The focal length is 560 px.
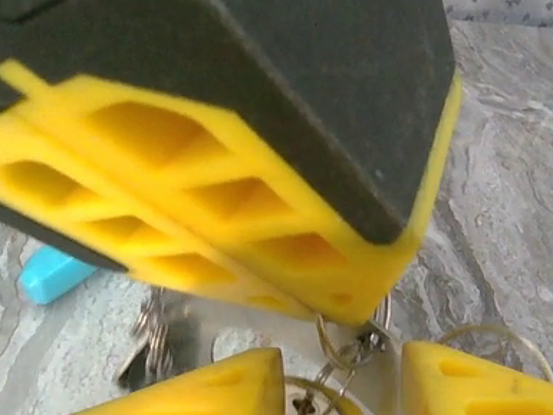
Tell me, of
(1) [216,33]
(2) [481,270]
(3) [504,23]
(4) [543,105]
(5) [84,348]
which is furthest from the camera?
(3) [504,23]

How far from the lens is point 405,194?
0.185 ft

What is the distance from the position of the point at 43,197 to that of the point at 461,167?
0.375 m

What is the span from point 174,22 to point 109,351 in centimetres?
24.5

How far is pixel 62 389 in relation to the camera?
0.245m

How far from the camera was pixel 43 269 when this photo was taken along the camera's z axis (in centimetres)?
25.8

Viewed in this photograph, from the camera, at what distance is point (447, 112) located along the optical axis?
0.072m

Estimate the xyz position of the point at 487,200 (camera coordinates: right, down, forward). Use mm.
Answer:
(146, -5, 377)

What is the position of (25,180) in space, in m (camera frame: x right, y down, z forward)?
(-0.025, -0.003, 0.060)

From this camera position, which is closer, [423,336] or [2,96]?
[2,96]

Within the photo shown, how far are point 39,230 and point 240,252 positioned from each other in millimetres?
25

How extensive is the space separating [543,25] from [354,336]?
2.388ft

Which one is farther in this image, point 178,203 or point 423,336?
point 423,336

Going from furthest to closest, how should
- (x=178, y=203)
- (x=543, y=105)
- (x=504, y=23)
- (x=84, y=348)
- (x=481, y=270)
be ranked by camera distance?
(x=504, y=23) → (x=543, y=105) → (x=481, y=270) → (x=84, y=348) → (x=178, y=203)

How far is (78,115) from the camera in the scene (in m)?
0.046

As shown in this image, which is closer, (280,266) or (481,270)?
(280,266)

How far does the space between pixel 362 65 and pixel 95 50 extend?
2.3 centimetres

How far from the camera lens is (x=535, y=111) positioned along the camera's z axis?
0.479m

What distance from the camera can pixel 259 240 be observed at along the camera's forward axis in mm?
64

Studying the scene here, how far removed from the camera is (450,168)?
395mm

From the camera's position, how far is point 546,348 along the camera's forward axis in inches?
11.67

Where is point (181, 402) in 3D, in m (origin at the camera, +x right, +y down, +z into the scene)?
(-0.012, 0.025, 0.076)
